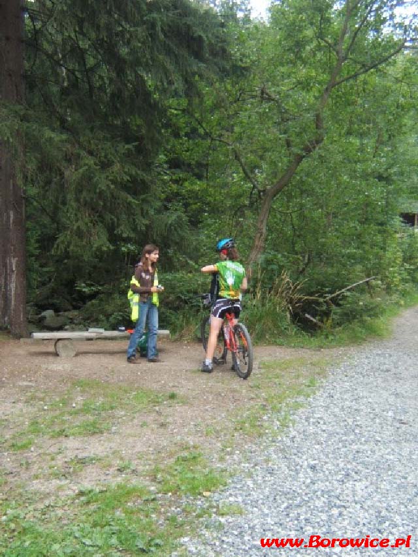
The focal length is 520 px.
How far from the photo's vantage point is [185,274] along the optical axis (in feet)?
35.7

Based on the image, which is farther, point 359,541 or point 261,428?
point 261,428

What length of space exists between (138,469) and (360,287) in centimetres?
878

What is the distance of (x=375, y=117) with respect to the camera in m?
11.5

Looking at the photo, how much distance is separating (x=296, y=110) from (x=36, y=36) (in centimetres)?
494

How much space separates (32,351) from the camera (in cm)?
788

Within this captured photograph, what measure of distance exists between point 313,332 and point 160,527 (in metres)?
7.96

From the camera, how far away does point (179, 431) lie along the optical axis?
16.0 ft

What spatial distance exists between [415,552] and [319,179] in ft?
28.8

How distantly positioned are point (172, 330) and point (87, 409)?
14.3 feet

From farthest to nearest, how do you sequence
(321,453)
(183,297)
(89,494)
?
(183,297) → (321,453) → (89,494)

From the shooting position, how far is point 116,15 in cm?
823

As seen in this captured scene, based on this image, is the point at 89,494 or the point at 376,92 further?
the point at 376,92

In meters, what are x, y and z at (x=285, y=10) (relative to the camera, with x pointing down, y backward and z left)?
(-5.22, -10.22, -1.48)

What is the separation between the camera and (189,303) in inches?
408

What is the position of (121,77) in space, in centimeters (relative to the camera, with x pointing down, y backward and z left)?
(-353, -922, 153)

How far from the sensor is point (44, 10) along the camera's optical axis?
8992 mm

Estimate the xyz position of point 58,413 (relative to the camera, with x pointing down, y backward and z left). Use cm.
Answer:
(138, -538, 154)

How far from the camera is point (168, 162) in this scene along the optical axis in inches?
575

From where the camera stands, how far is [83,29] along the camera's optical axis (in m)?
8.03

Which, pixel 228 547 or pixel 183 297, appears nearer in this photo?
pixel 228 547

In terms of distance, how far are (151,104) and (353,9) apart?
4246 millimetres

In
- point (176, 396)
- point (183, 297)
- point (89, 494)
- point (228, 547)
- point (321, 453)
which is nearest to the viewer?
point (228, 547)
